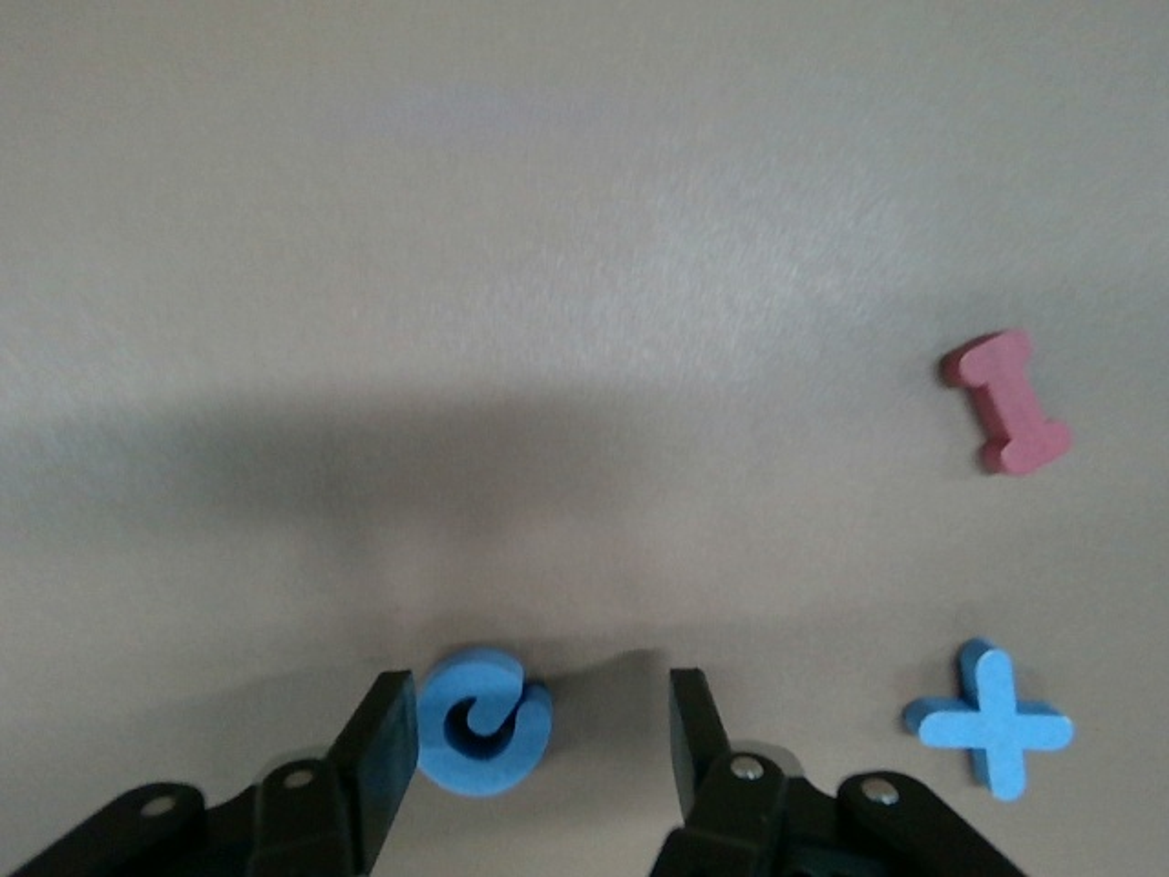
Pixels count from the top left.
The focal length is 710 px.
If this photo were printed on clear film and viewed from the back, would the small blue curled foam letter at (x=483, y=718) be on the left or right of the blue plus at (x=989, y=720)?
Right.
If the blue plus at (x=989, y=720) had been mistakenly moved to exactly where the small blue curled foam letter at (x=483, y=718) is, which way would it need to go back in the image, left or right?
Right.
